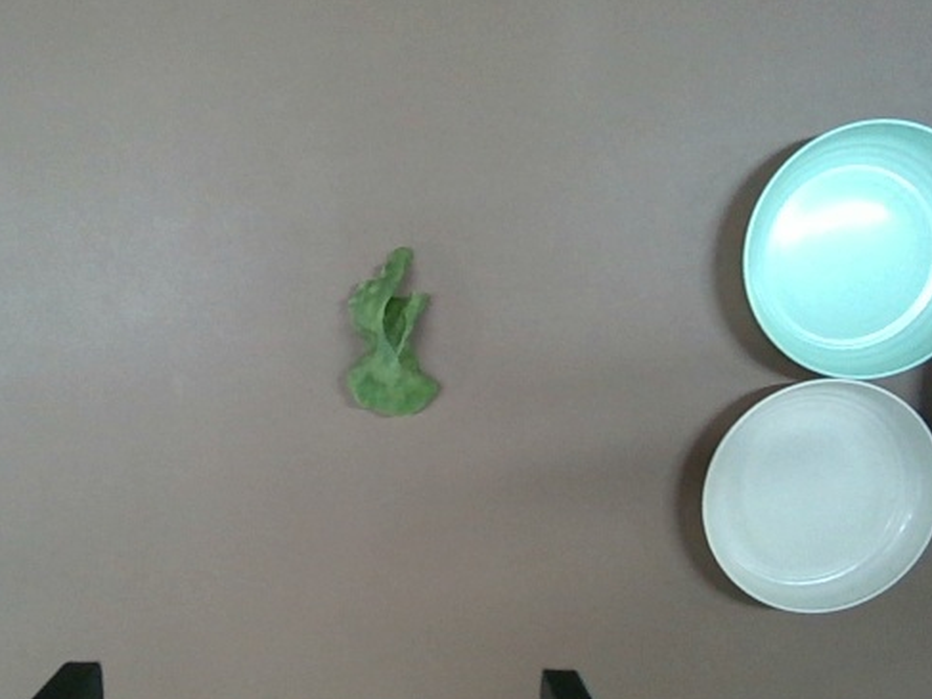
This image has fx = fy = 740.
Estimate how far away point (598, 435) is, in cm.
62.3
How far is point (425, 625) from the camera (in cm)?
64.7
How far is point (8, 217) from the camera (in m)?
0.593
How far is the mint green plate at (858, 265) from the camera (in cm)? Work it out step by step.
Physical size: about 19.7 cm
Opposite edges: (860, 123), (860, 378)
Size in the image = 378 - 123 = 255 px
Distance = focal length * physical size / size in the image = 740 * 19.7 / 255 = 57.2 cm
